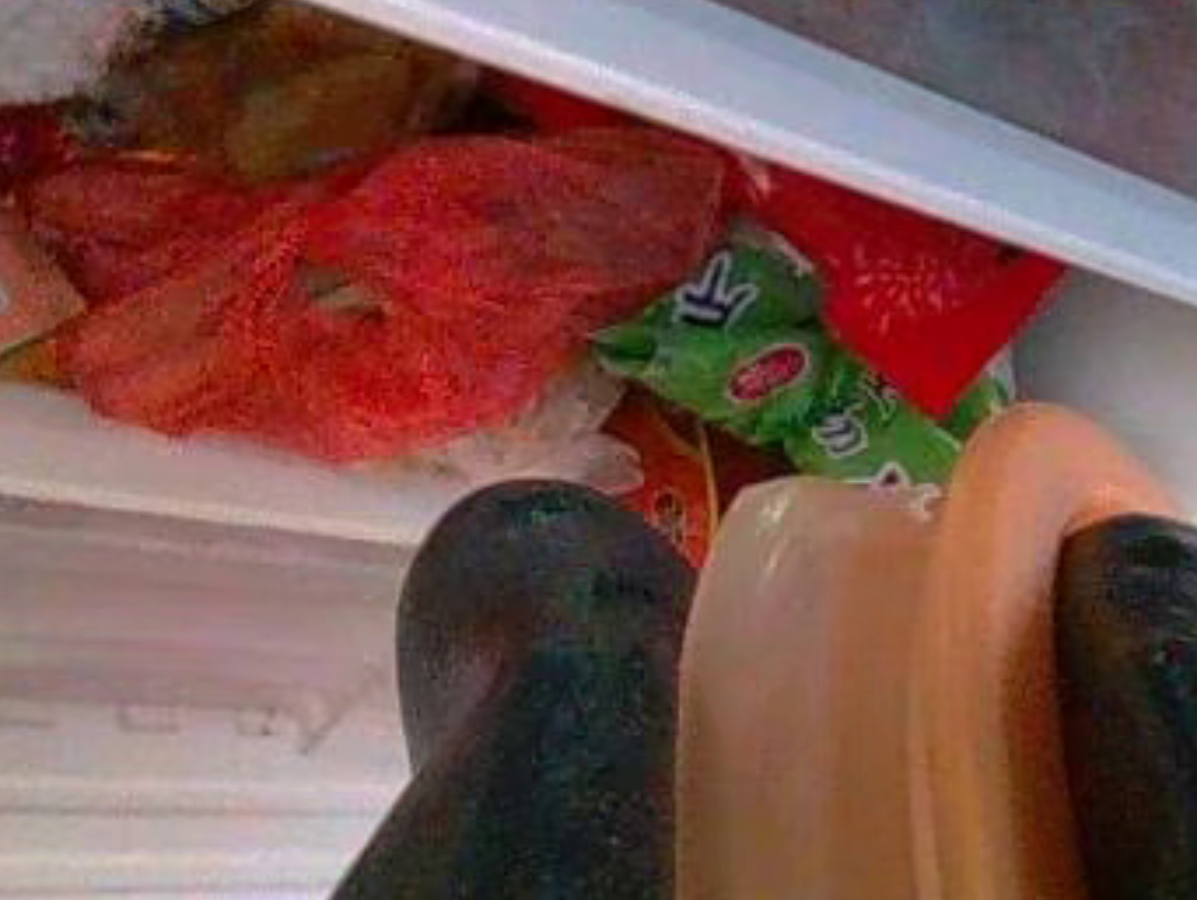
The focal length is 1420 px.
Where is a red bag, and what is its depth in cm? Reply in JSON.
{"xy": [386, 309], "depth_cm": 37.4}
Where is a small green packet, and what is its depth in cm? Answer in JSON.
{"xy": [736, 351], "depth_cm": 41.9}
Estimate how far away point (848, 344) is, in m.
0.42
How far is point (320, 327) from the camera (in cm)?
37.6
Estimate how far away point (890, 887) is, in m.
0.07
